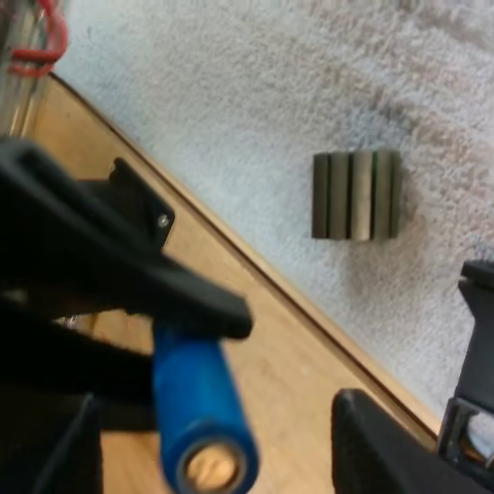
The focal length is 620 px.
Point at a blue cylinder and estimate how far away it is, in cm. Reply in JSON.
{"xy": [200, 414], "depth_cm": 11.4}
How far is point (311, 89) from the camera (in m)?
0.339
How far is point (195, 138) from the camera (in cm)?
40.9
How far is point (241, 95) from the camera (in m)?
0.377
